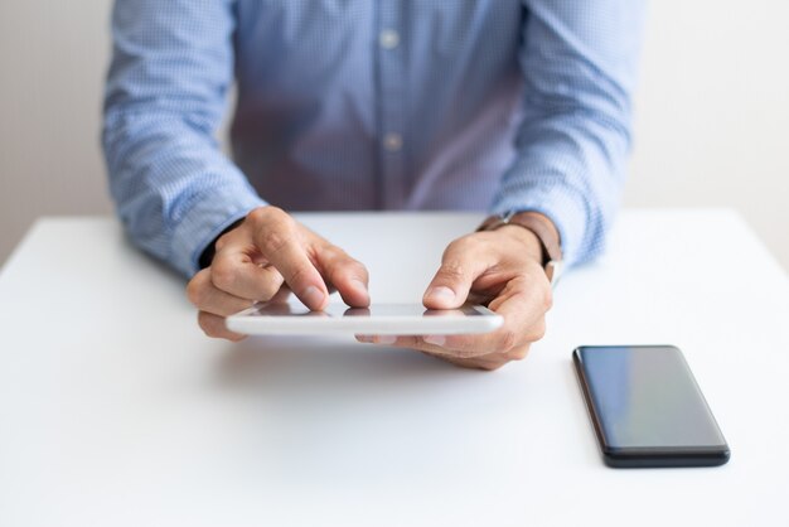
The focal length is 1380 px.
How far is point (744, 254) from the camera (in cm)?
123.4
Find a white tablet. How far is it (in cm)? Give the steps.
Pixel: (362, 320)
Edge pixels: (228, 320), (503, 320)
Size in the image = 503 - 228 = 275 px
True size ≈ 17.4 cm
Distance from the camera = focal length × true size / size in the image = 1380 × 17.4 / 275 = 87.3 cm
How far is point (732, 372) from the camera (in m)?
1.030
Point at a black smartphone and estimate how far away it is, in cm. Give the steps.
Pixel: (648, 407)
Edge pixels: (575, 349), (721, 464)
Size in the image = √((721 - 575)² + (464 - 349)²) = 186 px
True size ≈ 13.1 cm
Distance from the camera = focal length × true size / size in the image = 1380 × 13.1 / 186 = 97.2 cm
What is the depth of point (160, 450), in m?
0.944
